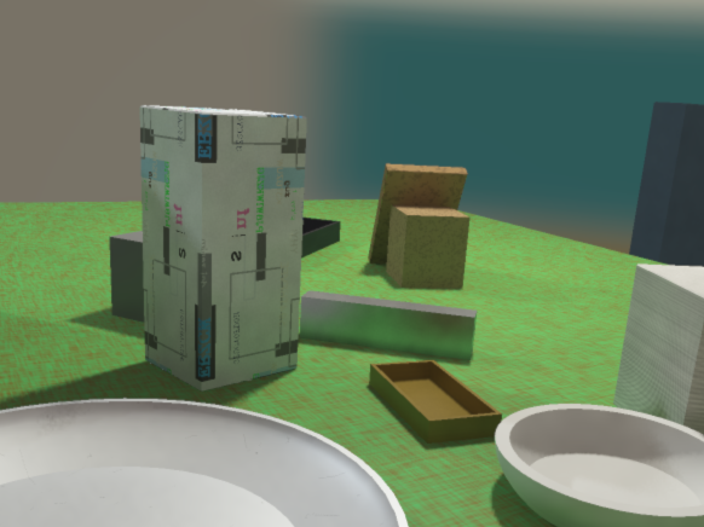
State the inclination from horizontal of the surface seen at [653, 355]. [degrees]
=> 90 degrees
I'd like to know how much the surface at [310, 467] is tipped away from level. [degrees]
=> 31 degrees
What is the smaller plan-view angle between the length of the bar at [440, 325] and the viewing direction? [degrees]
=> 77 degrees
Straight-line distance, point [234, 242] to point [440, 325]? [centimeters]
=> 12.5 cm
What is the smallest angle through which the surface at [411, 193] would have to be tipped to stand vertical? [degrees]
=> 27 degrees
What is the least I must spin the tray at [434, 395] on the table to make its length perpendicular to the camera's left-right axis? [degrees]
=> 20 degrees
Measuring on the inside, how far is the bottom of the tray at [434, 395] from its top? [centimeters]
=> 0.8 cm
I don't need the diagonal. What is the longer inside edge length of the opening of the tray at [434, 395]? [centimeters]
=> 6.2 cm
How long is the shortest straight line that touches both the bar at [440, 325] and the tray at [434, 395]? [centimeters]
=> 3.6 cm
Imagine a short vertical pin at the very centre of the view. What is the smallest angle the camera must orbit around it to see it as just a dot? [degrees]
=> 78 degrees
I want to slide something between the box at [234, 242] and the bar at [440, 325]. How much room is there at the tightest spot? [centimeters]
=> 3.2 cm
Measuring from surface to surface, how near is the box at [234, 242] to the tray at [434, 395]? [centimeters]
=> 3.8 cm
